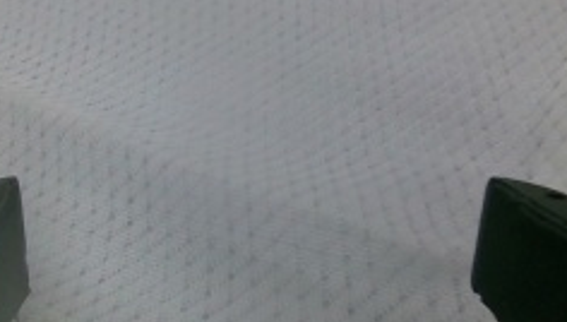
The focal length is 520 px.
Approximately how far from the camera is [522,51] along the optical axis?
0.642 ft

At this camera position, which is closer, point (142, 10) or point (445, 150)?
point (445, 150)

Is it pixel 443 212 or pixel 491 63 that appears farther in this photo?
pixel 491 63

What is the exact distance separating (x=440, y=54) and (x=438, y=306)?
0.303 ft

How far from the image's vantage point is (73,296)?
0.146m

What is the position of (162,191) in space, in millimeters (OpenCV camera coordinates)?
(-40, 10, 165)

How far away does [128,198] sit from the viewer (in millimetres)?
164

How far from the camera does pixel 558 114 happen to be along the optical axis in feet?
0.594

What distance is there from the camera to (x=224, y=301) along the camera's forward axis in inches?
5.79

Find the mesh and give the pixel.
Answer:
[236,61]

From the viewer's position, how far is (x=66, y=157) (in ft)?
0.566

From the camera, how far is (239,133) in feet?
0.582

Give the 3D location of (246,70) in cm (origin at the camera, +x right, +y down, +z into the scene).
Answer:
(-1.4, -3.3, 19.3)

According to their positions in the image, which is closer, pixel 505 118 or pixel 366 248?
pixel 366 248

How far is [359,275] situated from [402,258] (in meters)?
0.013

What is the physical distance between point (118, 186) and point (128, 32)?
2.87 inches

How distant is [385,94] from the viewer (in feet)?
0.611

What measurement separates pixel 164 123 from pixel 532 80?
0.125 meters
